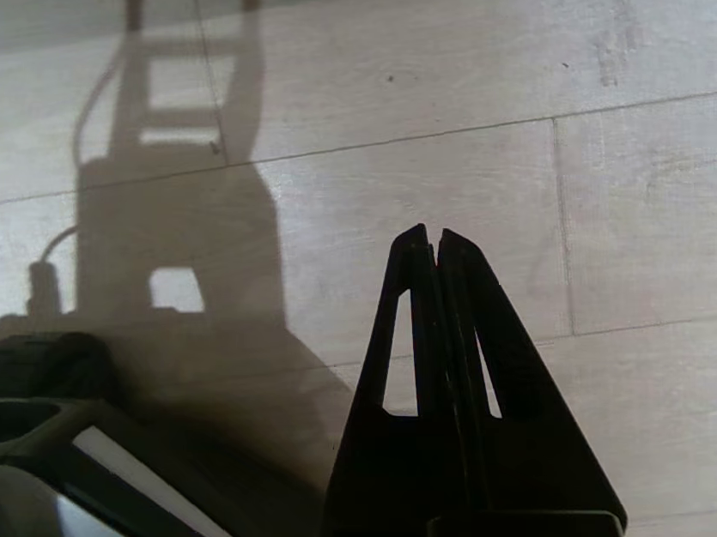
Please tell me the depth of the point at (x=310, y=316) as seen from the camera. I need it in cm. Round it. Close to 53 centimeters.
How much greater is the camera distance to the point at (x=235, y=443) than to the point at (x=311, y=69) (cm)? Round it. Estimated 8 centimeters.
the depth at the point at (x=87, y=371) (cm)? Round it. Somewhere near 50 centimeters.
Guess how far the point at (x=198, y=120) is from the lens. I need it in cm. Round it. 50 centimeters or so.
Say how far the point at (x=684, y=443) is from the point at (x=198, y=120). I need it in cm. Round it. Around 54 centimeters.
